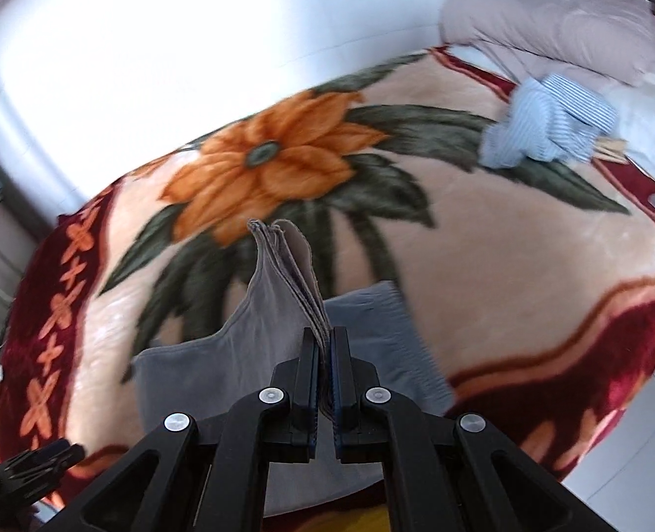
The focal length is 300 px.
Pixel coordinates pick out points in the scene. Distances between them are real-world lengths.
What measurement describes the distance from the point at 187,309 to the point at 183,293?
0.03 m

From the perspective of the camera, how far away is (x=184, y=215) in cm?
55.1

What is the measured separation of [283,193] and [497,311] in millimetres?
349

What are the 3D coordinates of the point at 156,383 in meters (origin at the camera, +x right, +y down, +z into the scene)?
(-0.185, 0.129, 0.276)

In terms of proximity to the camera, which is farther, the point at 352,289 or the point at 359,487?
the point at 352,289

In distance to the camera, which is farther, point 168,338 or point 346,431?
point 168,338

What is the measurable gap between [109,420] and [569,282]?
0.58 meters

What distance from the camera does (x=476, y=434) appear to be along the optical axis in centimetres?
6.2

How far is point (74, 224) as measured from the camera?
0.66 m

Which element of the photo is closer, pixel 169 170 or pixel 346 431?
pixel 346 431

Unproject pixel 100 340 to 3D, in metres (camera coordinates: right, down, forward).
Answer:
(-0.374, 0.126, 0.387)

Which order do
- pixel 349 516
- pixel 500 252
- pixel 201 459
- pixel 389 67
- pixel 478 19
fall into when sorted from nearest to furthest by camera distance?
pixel 201 459
pixel 349 516
pixel 500 252
pixel 478 19
pixel 389 67

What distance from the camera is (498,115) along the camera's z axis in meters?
0.43

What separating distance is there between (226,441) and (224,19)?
889 mm

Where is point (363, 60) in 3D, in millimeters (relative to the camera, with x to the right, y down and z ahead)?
(107, -613, 754)

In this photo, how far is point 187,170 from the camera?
0.63 meters

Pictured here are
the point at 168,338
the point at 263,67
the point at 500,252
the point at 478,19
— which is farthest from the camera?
the point at 263,67

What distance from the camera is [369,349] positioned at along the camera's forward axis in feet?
0.83

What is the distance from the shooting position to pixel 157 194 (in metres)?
0.62

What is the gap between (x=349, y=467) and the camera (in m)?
0.22

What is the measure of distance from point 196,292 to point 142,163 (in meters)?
0.68

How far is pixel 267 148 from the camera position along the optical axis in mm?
585

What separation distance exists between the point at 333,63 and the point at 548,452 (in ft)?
3.19
